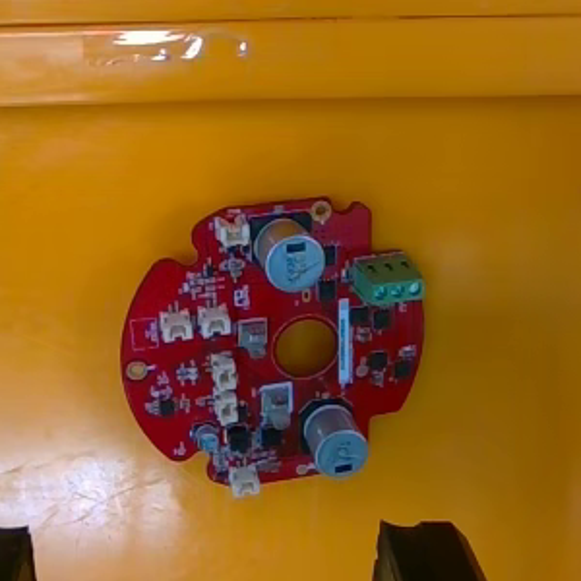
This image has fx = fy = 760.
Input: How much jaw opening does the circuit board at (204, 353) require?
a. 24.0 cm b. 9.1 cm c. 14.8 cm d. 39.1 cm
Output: b
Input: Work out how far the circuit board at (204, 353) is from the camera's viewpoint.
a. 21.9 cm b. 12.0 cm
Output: a
